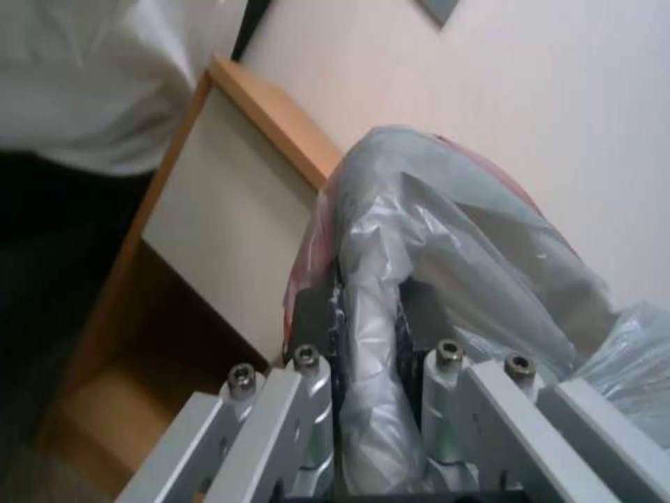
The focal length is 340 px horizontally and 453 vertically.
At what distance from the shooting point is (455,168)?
15.2cm

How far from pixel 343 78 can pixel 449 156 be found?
1.701ft

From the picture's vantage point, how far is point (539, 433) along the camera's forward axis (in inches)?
2.63

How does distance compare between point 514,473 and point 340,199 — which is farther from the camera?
point 340,199

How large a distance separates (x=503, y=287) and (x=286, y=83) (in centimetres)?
57.4

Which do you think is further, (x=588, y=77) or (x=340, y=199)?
(x=588, y=77)

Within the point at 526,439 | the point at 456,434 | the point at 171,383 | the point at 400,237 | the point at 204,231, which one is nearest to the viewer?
the point at 526,439

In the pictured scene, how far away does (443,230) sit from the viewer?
144 millimetres

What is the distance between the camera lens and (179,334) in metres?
0.619

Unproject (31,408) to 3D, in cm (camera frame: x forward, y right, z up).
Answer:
(43.9, -40.1, -14.8)

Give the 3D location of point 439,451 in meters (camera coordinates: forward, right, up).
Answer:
(0.095, 0.029, -0.041)

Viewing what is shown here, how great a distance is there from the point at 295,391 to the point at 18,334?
0.591 metres

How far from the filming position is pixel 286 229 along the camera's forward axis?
353mm

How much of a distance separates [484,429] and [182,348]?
0.618 meters

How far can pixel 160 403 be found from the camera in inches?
20.16

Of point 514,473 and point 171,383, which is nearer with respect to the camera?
point 514,473

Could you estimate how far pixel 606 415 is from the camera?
7.4 centimetres

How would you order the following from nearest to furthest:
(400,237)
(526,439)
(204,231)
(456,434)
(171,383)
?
(526,439) < (456,434) < (400,237) < (204,231) < (171,383)

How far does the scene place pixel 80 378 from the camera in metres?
0.425

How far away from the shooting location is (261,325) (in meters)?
0.376

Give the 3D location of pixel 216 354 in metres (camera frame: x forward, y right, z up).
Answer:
(0.657, -0.231, -0.141)

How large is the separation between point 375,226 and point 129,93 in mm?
330

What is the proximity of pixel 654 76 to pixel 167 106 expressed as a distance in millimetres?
785
